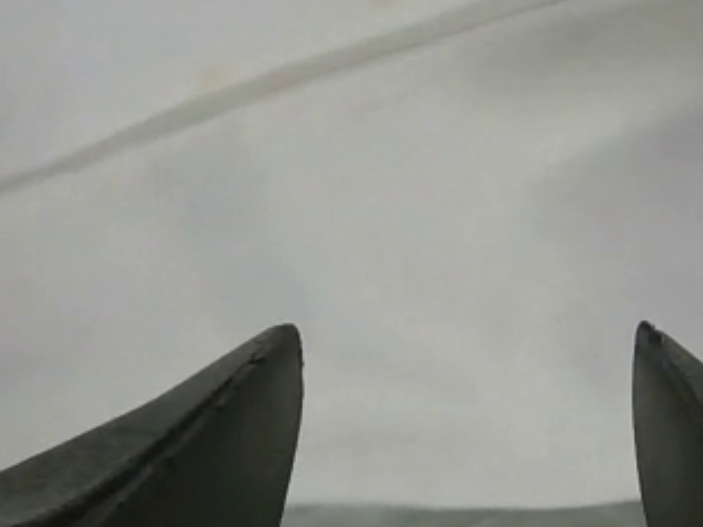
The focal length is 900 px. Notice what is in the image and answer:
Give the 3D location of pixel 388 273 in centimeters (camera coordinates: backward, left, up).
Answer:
(-22.7, -1.0, -0.2)

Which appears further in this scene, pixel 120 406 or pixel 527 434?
pixel 120 406

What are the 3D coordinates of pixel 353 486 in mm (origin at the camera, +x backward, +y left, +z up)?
(-262, -1, -64)

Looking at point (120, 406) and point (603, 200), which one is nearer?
point (603, 200)

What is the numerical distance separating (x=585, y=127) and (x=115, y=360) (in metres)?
0.158

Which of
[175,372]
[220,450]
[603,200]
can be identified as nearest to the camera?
[220,450]

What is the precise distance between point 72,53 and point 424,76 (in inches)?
3.68

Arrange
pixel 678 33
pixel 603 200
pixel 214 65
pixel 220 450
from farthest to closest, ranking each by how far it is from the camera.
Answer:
pixel 214 65
pixel 603 200
pixel 678 33
pixel 220 450

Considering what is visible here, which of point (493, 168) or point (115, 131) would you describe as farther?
point (115, 131)

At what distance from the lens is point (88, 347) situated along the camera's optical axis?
27.9cm

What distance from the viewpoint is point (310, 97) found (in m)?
0.215

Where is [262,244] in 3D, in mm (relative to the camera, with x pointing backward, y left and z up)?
(-238, 22, 5)

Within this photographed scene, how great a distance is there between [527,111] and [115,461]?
12.9 cm

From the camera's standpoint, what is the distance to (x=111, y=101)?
9.39 inches

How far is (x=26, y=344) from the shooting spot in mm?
289

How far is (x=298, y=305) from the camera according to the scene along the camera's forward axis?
24.2cm

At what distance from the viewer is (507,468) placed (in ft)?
0.780

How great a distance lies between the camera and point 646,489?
12.6 centimetres

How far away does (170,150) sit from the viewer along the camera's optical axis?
237 mm

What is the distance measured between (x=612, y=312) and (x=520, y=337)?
24mm

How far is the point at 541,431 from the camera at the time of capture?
8.98 inches

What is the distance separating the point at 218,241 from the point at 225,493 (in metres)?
0.136

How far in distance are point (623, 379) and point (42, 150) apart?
0.164 m
